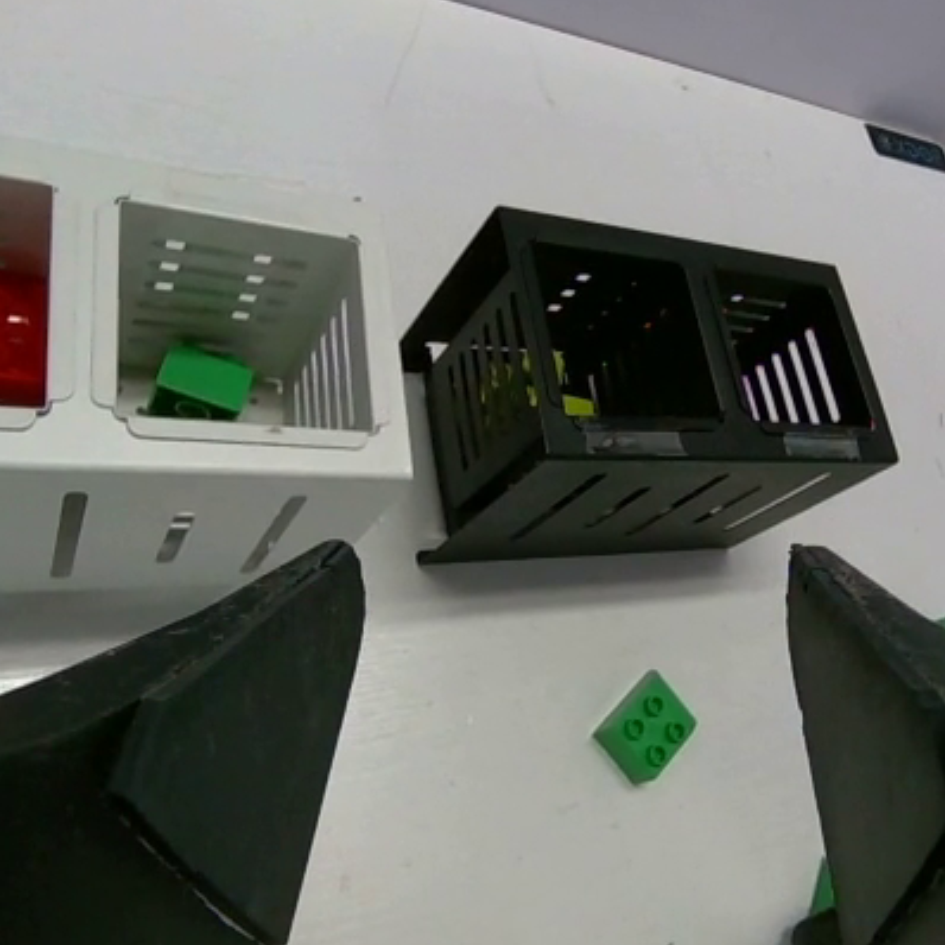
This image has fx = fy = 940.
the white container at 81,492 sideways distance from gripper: Left 142 mm.
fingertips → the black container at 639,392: 292 mm.
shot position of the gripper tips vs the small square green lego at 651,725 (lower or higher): Higher.
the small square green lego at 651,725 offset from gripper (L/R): Right 27 mm.
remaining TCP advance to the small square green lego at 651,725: 99 mm.
